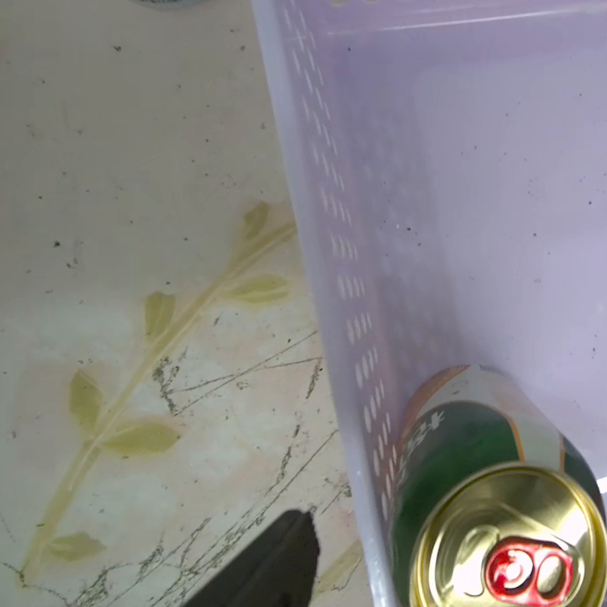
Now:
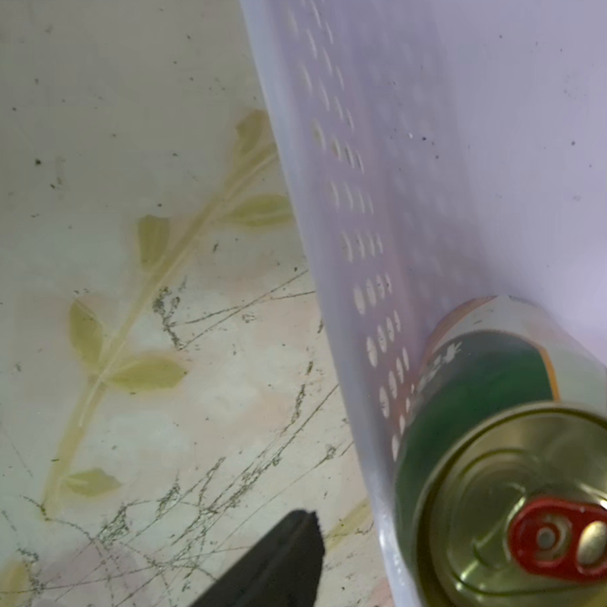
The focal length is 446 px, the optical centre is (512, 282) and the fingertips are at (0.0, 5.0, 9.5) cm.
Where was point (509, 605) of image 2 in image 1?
out of view
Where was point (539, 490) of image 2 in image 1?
[507, 533]
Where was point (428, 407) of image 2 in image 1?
[420, 469]
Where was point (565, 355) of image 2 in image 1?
[527, 422]
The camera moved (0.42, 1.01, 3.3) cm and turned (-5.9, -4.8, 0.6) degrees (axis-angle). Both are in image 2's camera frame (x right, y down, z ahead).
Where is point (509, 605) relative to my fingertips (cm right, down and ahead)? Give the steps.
In image 1: out of view, so can't triangulate
Estimated depth ≈ 9.3 cm
Right of the camera ≈ -0.1 cm
Down from the camera ≈ 6.3 cm
From the fingertips = (right, down, depth) - fingertips = (-0.1, 6.3, 9.3) - (0.0, 5.0, 9.5) = (-0.1, 1.3, -0.2) cm
Between the fingers? maybe
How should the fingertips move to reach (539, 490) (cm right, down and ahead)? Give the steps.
In image 1: (507, 533)
Lens distortion: small, but non-square pixels can throw off triangulation
Estimated depth ≈ 9.1 cm
Right of the camera ≈ 0.5 cm
Down from the camera ≈ 4.0 cm
From the fingertips = (right, down, depth) - fingertips = (0.5, 4.0, 9.1) - (0.0, 5.0, 9.5) = (0.5, -1.0, -0.4) cm
Between the fingers? maybe
